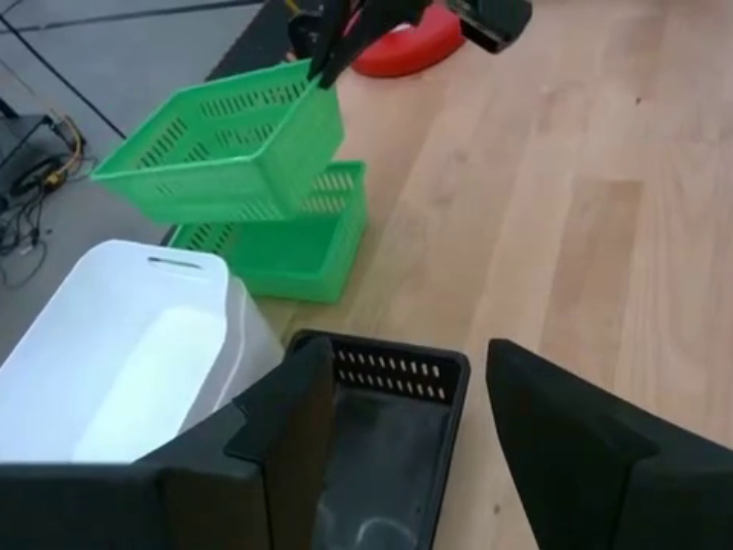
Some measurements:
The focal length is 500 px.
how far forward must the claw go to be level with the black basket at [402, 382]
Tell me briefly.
187 millimetres or so.

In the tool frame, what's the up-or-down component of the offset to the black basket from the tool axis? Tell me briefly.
120 millimetres down in the wrist view.

